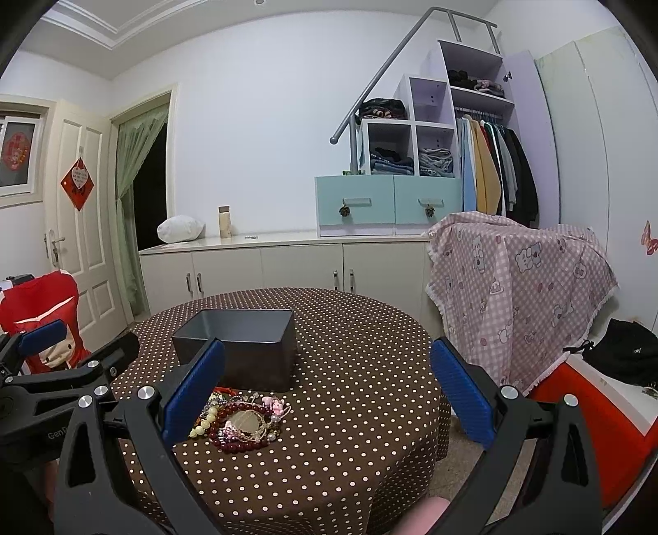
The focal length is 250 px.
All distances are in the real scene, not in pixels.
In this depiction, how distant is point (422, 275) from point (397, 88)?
1.073m

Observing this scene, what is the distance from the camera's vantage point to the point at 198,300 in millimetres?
561

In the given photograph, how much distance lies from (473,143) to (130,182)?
2610 millimetres

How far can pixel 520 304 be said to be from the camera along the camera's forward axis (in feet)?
2.125

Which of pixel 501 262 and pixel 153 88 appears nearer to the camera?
pixel 501 262

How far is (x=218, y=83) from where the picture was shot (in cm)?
133.7

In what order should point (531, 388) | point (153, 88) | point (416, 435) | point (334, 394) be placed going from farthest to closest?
point (153, 88)
point (531, 388)
point (334, 394)
point (416, 435)

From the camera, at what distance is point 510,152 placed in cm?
99.0

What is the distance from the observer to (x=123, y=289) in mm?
1821

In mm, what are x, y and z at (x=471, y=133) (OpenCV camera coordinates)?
(725, -682, 1003)

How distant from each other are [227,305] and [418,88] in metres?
1.431

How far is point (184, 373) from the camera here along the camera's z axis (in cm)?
7.6

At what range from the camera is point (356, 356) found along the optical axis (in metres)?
0.332

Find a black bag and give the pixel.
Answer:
(625, 358)

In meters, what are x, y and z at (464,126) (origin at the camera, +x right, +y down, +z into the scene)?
(0.700, -0.733, 1.026)

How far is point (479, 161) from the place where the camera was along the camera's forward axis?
1009 millimetres

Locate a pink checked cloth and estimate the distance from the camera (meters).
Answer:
(522, 288), 0.641 meters

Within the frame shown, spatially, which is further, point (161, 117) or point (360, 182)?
point (161, 117)

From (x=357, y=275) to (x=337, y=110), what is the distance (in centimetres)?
104.7
